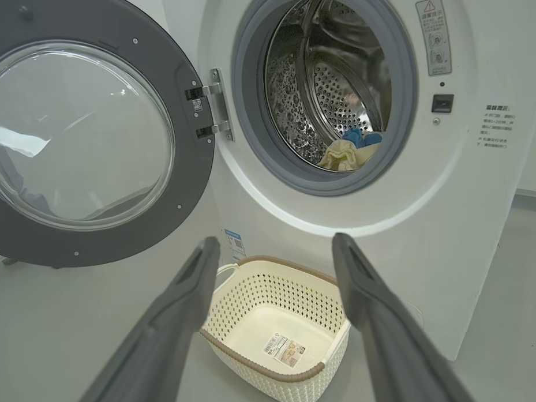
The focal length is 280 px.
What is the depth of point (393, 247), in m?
0.45
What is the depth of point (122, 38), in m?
0.41
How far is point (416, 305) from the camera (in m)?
0.47
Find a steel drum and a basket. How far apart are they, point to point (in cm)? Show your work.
Steel drum: pixel (335, 86), depth ≈ 68.4 cm
Basket: pixel (254, 300), depth ≈ 66.8 cm
Gap across the image ≈ 54.6 cm
Depth gap = 68.4 - 66.8 = 1.6 cm
Total distance = sqrt(gap across the image^2 + depth gap^2) = sqrt(54.6^2 + 1.6^2) = 54.6 cm
